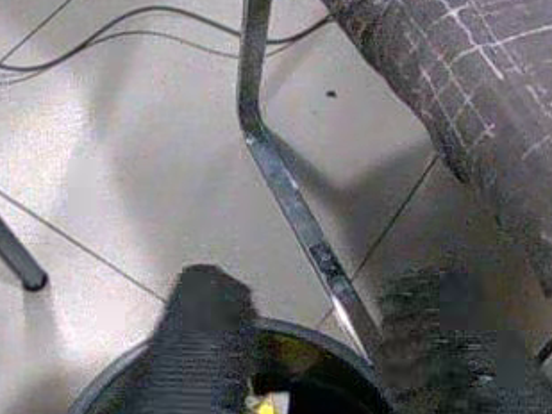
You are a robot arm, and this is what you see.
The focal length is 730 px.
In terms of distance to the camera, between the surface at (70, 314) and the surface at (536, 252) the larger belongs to the surface at (70, 314).
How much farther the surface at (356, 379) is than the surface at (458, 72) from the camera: 10.2 cm.
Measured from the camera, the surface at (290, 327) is 49.0 cm away.
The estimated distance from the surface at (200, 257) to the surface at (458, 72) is 47.5 cm.
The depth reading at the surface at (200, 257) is 80.6 cm.
